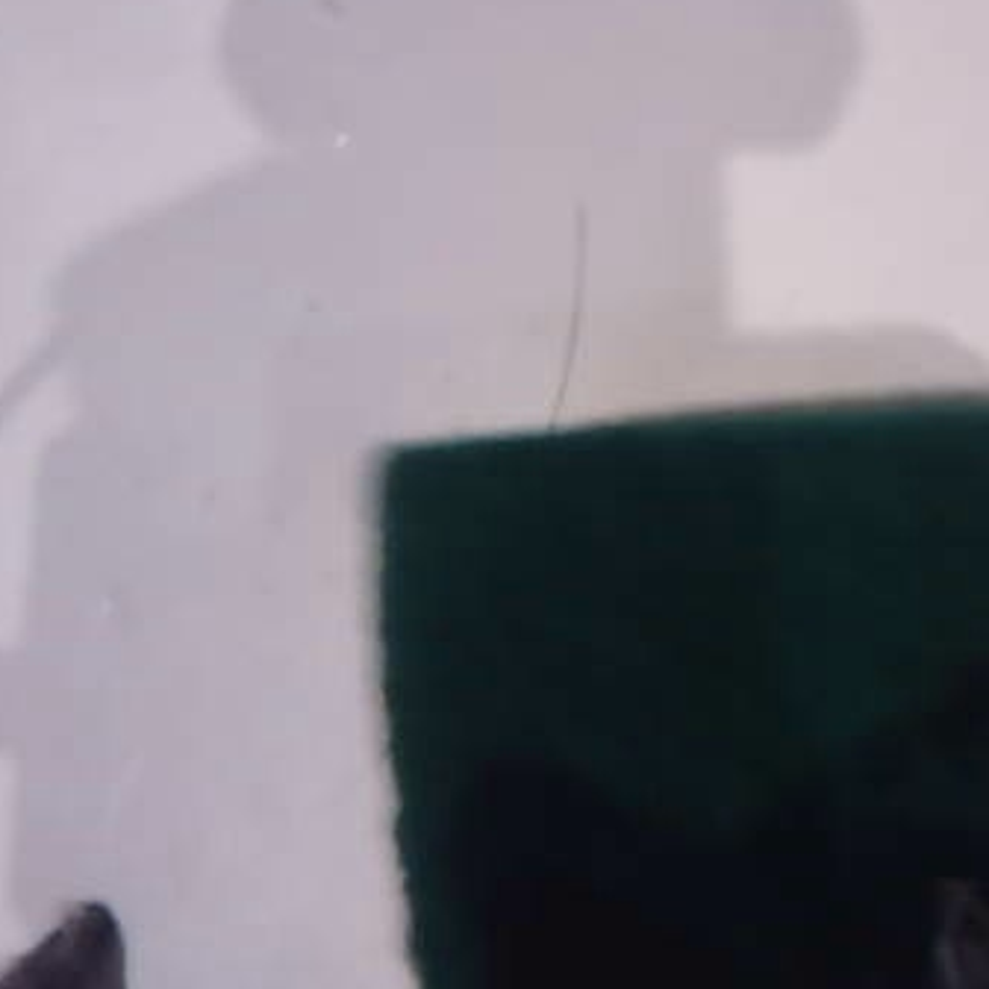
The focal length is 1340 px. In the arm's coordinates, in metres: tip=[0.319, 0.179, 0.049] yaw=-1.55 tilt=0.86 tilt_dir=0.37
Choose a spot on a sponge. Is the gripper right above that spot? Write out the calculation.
Sponge: at (728, 651)
Where the gripper would land: (708, 854)
Offset right in the image ≈ 0.002 m
Offset up in the image ≈ 0.019 m
Image right, in the arm's axes = (cos(yaw), sin(yaw)) = (cos(-1.55), sin(-1.55)) = (0.021, -1.000)
Image up, in the arm's axes = (-sin(yaw), cos(yaw)) = (1.000, 0.021)
Move = offset right × image right + offset up × image up = 0.002 × (0.021, -1.000) + 0.019 × (1.000, 0.021) = (0.019, -0.002) m
New position = tip + move = (0.319, 0.179) + (0.019, -0.002) = (0.338, 0.177) m
Length of the move = √(0.019² + (-0.002)²) = 0.019 m
Lined up (within 0.02 m)? 0.019 < 0.02, so yes
